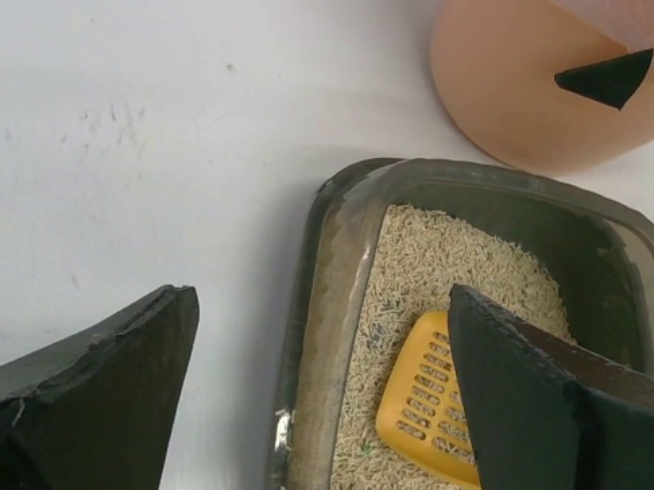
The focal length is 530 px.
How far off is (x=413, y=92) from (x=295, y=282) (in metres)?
0.23

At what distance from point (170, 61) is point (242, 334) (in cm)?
21.7

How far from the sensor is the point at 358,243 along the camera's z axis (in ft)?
0.97

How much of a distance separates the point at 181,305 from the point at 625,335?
1.123 feet

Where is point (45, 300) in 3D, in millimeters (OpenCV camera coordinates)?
(-181, 35, 334)

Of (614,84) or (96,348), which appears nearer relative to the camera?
(96,348)

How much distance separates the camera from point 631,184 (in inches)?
19.80

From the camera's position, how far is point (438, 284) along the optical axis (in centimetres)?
39.9

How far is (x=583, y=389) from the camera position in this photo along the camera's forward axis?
7.8 centimetres

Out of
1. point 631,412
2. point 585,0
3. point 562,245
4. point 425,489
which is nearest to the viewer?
point 631,412

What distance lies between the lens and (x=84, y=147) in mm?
367

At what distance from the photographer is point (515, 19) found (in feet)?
1.09

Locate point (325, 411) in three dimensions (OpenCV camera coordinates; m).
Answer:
(-0.001, 0.087, 0.280)

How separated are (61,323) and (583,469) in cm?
33.1

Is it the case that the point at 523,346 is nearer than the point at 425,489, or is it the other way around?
the point at 523,346

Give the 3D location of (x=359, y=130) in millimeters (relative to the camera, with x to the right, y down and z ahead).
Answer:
(26, -94, 434)

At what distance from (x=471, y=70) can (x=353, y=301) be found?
0.22 metres

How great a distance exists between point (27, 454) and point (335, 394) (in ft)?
0.73

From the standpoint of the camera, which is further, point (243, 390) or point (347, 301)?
point (243, 390)

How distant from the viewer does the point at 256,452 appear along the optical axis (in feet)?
1.13

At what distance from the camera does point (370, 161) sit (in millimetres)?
356

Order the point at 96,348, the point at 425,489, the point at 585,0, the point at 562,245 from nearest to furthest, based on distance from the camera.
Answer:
the point at 96,348, the point at 585,0, the point at 425,489, the point at 562,245

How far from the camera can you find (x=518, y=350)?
9.7 centimetres
